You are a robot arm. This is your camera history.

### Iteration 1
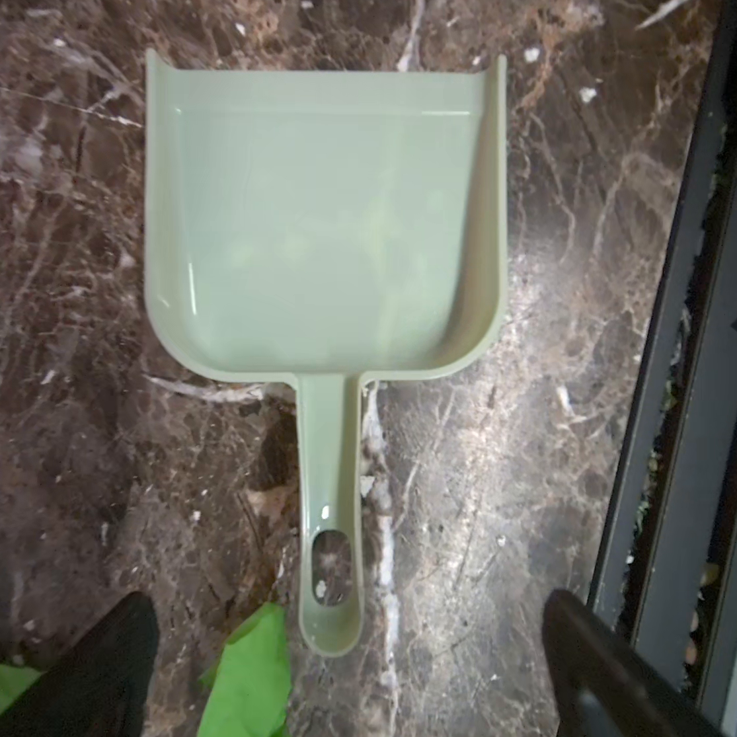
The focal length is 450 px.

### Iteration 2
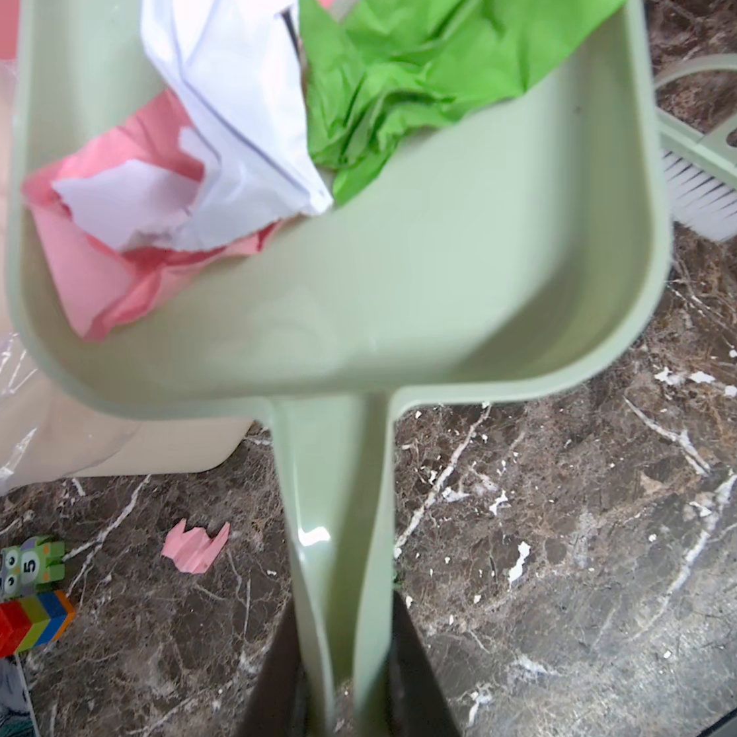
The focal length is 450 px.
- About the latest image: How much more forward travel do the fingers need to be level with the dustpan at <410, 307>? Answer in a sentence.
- The along-axis distance from the fingertips to the dustpan at <410, 307> works out to 0.030 m.

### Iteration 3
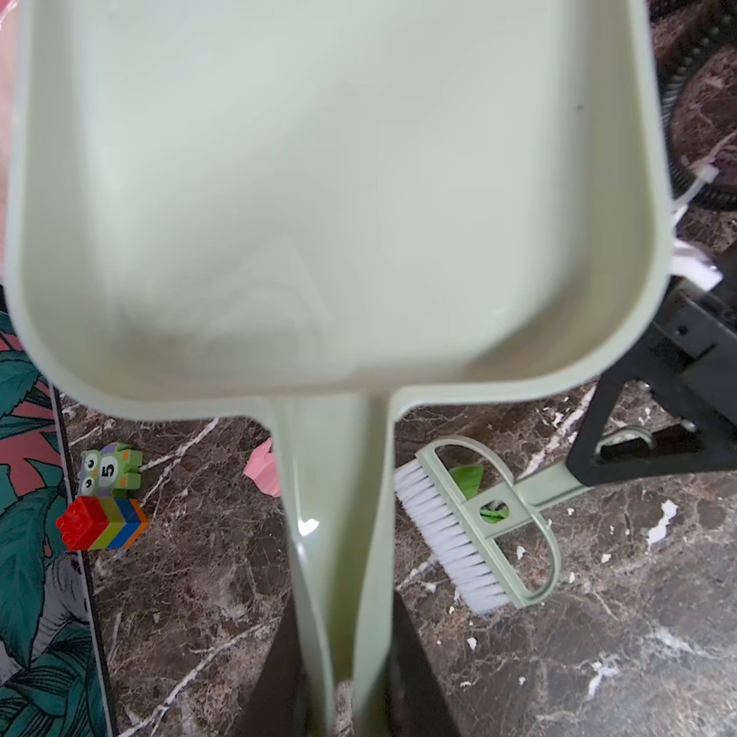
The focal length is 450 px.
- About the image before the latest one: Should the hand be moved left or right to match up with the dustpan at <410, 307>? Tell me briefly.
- The dustpan at <410, 307> lies to the gripper's right.
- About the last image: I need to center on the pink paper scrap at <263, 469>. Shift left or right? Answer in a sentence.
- Relative to my fingers, the pink paper scrap at <263, 469> is on my left.

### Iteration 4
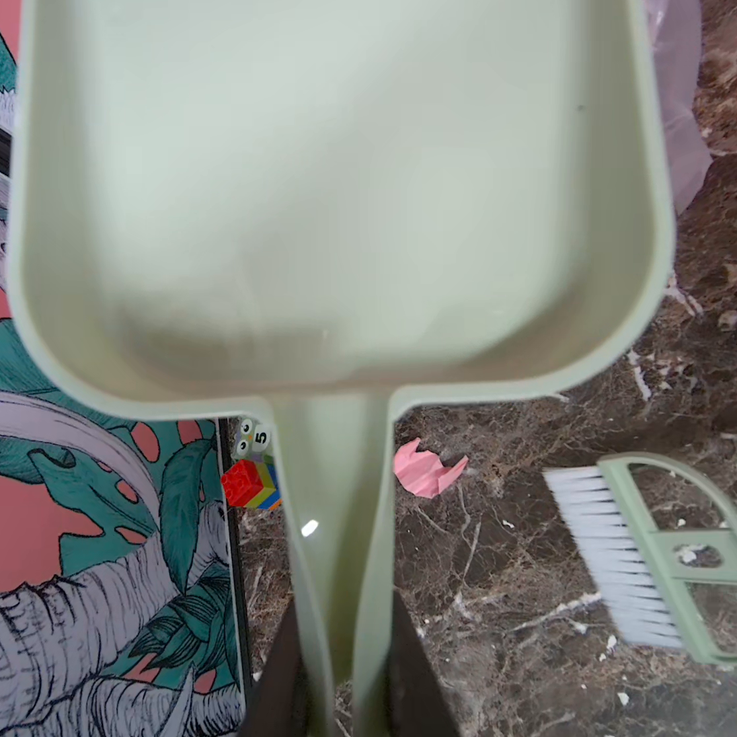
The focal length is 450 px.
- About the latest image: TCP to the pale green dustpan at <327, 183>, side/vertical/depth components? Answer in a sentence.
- Along the gripper's own axes, the pale green dustpan at <327, 183> is offset from the fingertips by 0.003 m to the left, 0.076 m up and 0.049 m forward.
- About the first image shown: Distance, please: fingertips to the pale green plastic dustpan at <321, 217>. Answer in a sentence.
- From the end effector fingertips to the pale green plastic dustpan at <321, 217> it is 0.128 m.
